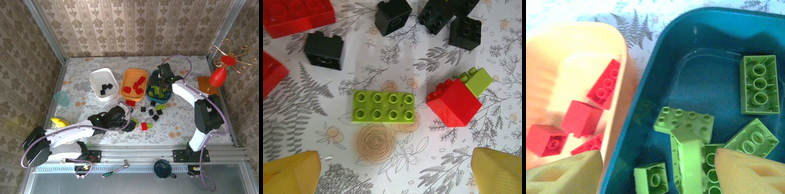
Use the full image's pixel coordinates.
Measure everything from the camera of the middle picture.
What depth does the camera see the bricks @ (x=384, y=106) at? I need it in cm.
Looks like 17.6 cm.
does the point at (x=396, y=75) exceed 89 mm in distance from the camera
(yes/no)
yes
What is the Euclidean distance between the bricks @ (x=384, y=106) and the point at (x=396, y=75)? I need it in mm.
Somewhere around 40 mm.
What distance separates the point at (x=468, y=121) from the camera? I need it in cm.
The depth is 17.1 cm.
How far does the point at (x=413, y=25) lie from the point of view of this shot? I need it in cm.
Roughly 21.3 cm.
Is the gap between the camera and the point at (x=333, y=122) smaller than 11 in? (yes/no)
yes
